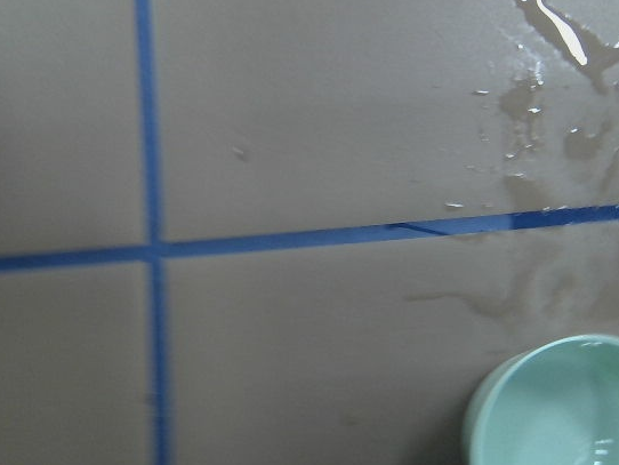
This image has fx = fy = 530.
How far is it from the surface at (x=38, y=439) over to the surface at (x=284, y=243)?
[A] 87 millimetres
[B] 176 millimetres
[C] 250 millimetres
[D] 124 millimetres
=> B
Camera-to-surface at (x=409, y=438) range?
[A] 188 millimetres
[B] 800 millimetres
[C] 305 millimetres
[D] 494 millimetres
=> C
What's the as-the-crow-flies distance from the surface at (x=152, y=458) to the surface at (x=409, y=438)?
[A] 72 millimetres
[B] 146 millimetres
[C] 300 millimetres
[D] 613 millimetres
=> B
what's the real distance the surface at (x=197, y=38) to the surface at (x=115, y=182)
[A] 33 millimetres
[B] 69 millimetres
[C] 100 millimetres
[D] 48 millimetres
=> C
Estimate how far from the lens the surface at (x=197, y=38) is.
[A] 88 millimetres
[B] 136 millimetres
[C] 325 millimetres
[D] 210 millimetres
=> C
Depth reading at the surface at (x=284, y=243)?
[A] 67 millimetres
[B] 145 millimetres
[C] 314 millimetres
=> C
